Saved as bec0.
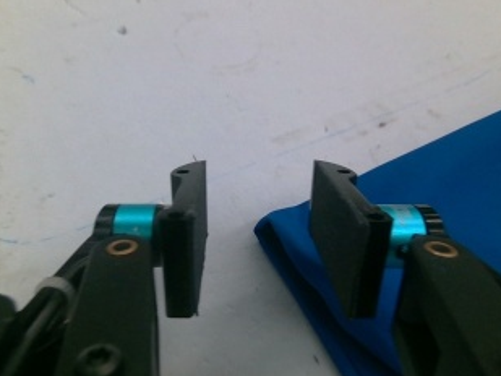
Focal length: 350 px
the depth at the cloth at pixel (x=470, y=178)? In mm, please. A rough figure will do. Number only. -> 163
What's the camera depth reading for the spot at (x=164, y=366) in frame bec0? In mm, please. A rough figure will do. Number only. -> 107
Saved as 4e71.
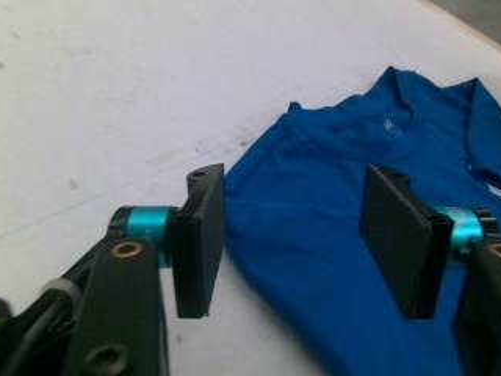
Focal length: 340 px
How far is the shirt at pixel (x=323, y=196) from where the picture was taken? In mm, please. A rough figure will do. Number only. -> 193
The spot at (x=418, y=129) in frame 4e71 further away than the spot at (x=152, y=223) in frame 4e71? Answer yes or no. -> Yes.
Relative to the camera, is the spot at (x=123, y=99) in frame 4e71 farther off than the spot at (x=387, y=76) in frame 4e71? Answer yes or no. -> No.
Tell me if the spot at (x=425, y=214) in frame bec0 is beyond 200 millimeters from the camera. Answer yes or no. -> No.
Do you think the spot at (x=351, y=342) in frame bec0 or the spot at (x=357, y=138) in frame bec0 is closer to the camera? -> spot at (x=351, y=342) in frame bec0
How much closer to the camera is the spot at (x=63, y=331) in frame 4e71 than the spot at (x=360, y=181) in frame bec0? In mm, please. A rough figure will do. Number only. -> 83
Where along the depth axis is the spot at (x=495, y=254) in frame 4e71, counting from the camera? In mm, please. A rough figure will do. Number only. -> 66
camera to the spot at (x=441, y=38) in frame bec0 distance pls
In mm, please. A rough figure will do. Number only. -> 232
